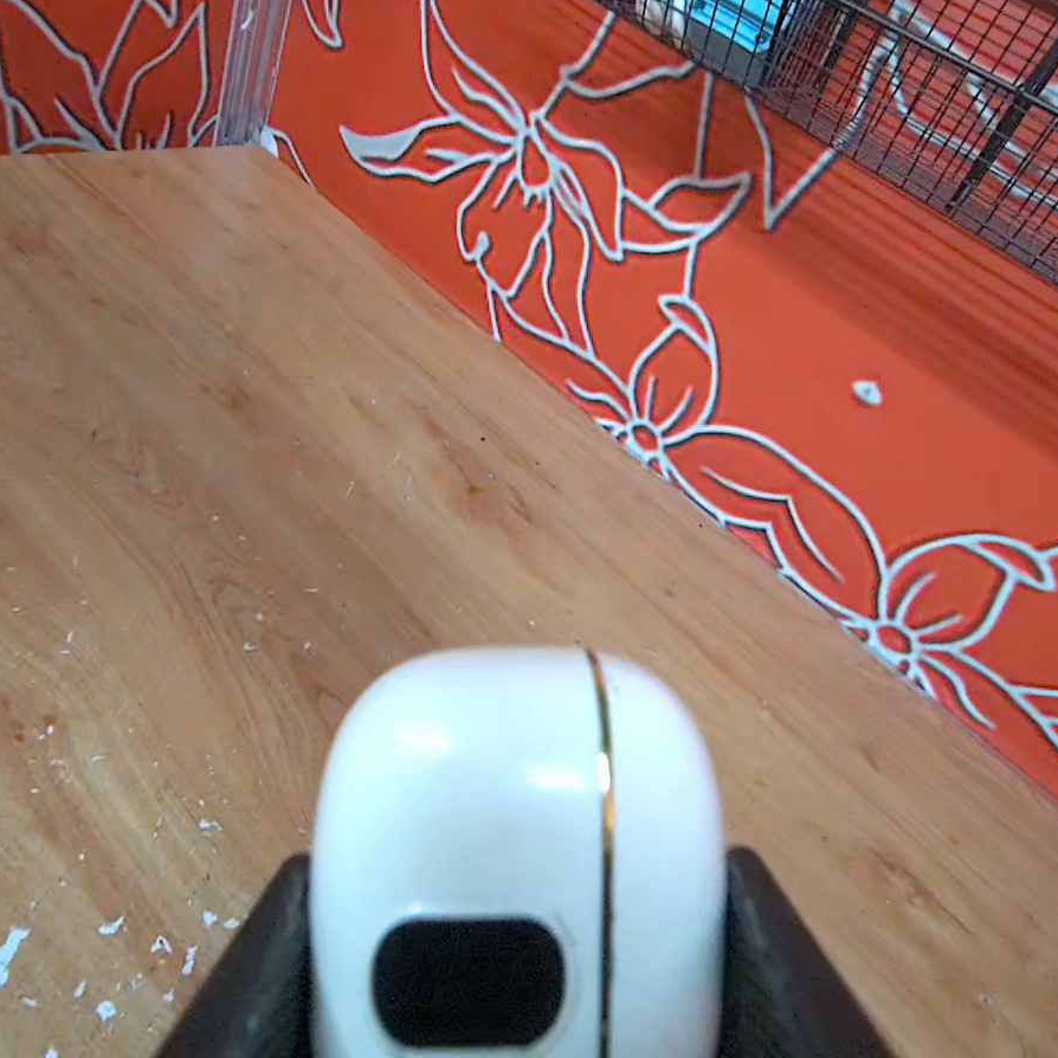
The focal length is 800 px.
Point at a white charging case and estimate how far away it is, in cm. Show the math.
Location: (517, 858)
Edge pixels: (309, 910), (723, 910)
Apparent size = 723 − 309 = 414 px
Physical size ≈ 4.3 cm
Depth = focal length × physical size ÷ apparent size = 800 × 4.3 ÷ 414 = 8.3 cm
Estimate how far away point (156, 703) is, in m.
0.341
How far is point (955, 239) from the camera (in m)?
0.501
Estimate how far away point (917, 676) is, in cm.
58.6
